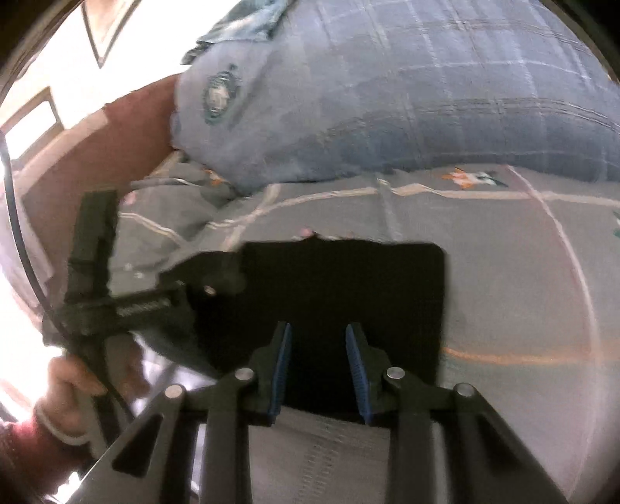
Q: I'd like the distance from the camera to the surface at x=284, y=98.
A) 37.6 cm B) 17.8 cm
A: A
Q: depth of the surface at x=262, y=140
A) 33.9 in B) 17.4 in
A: B
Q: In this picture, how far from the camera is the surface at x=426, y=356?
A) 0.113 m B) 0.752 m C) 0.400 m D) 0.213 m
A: A
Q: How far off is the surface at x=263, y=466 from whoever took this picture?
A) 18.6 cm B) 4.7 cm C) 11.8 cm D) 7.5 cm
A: C
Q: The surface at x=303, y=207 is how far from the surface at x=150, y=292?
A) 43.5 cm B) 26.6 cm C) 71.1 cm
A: B
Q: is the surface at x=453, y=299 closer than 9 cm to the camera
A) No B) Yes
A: A
